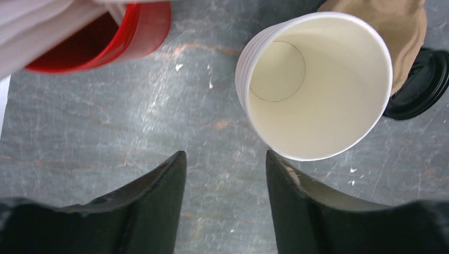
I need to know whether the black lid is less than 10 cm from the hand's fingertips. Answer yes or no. No
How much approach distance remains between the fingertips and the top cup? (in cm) About 6.7 cm
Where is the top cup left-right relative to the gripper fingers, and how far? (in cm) Right: 7.8 cm
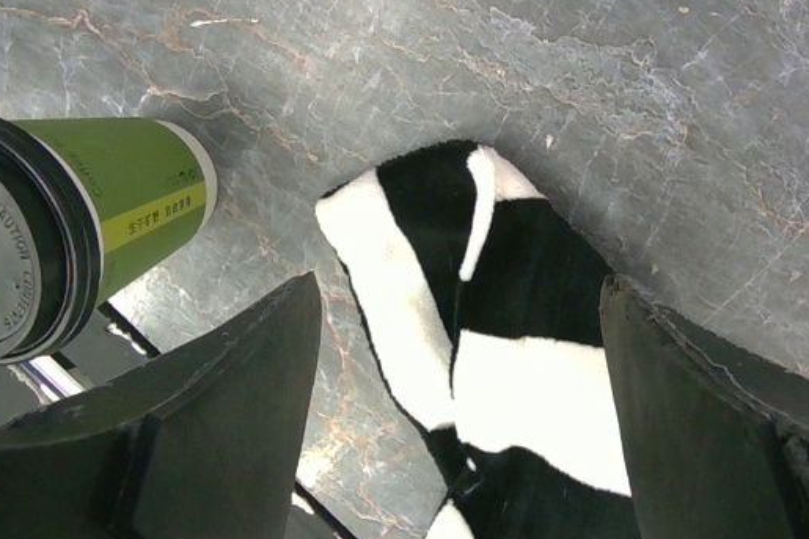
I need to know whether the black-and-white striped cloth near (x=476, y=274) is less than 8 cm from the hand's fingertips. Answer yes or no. No
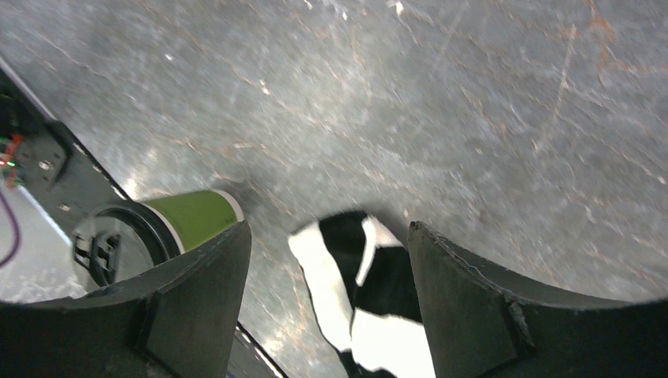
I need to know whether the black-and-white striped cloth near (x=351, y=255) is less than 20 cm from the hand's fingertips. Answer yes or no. Yes
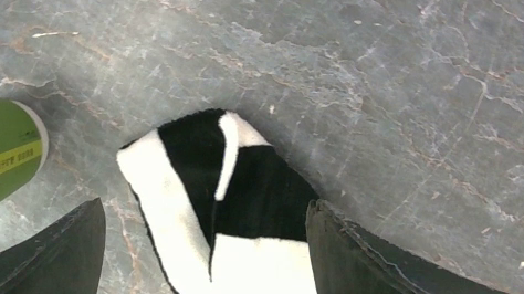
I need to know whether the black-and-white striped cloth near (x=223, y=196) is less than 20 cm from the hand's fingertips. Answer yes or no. Yes
